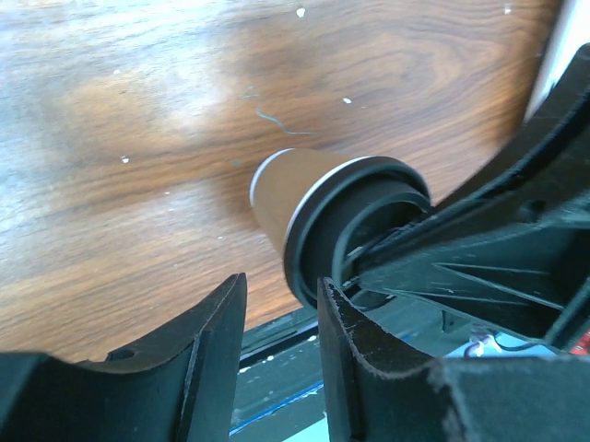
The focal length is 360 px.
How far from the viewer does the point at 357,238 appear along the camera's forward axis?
16.4 centimetres

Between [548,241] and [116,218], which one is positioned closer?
[548,241]

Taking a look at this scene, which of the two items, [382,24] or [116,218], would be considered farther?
[382,24]

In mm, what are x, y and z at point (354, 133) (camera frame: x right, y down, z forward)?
(40, -67, 269)

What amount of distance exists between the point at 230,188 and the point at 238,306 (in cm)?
12.7

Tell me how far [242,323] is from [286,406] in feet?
0.804

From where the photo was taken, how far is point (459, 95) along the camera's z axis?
11.90 inches

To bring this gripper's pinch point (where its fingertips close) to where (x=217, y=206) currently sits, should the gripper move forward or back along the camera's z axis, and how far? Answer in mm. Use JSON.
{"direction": "forward", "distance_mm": 93}

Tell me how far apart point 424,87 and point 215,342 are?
0.865 ft

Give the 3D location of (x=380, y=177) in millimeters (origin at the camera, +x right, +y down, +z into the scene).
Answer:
(37, -22, 169)

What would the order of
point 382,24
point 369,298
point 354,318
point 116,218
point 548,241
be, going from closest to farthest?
1. point 354,318
2. point 548,241
3. point 369,298
4. point 116,218
5. point 382,24

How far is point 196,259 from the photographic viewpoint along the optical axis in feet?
0.818

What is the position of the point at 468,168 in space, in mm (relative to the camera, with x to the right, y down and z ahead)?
(161, -53, 343)

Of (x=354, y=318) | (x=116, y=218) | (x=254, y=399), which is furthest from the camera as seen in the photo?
(x=254, y=399)

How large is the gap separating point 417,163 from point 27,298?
0.296m

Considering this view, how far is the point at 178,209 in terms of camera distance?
0.755 ft

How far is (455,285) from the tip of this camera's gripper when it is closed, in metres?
0.075

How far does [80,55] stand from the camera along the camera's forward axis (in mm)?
179

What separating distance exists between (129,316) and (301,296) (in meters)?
0.141

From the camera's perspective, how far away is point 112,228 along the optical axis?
216 millimetres

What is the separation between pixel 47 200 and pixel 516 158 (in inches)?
8.99

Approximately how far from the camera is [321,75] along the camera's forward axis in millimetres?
240

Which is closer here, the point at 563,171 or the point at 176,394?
the point at 176,394

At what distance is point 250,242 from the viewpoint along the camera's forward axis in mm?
264

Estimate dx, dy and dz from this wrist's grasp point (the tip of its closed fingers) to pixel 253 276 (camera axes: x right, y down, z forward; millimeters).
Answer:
(-28, 16, 128)

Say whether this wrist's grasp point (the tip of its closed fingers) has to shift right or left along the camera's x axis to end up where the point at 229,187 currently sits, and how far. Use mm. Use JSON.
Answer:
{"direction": "left", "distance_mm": 40}

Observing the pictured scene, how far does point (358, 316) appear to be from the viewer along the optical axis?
10.1cm
